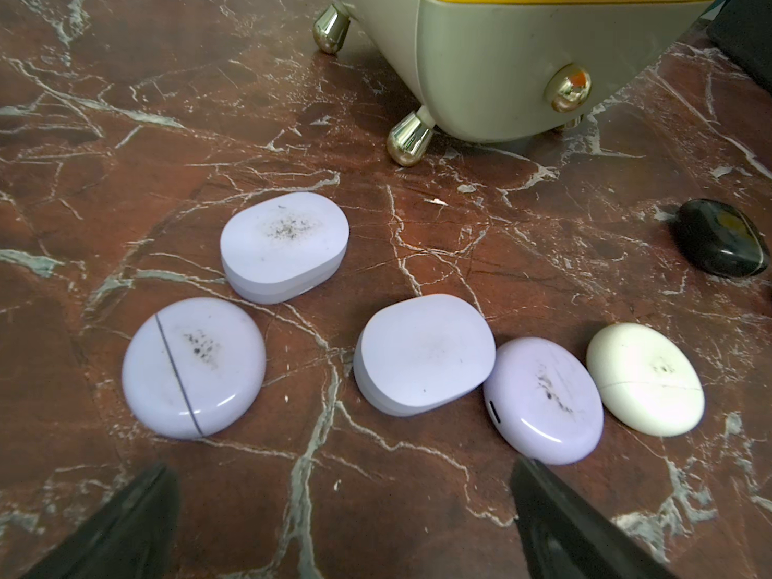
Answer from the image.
Query: Compute the left/right, up/down and forward/back components of the move to the metal knob seen at (569, 88), in the hand frame. [centimetres] No need to be exact.
Result: 13 centimeters to the right / 9 centimeters up / 16 centimeters forward.
